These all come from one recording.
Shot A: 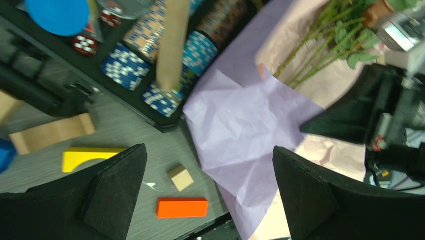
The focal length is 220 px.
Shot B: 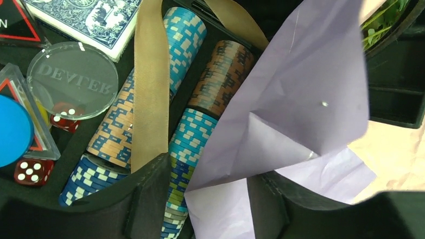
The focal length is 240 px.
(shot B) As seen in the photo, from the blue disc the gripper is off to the right.
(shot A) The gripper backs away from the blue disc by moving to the right.
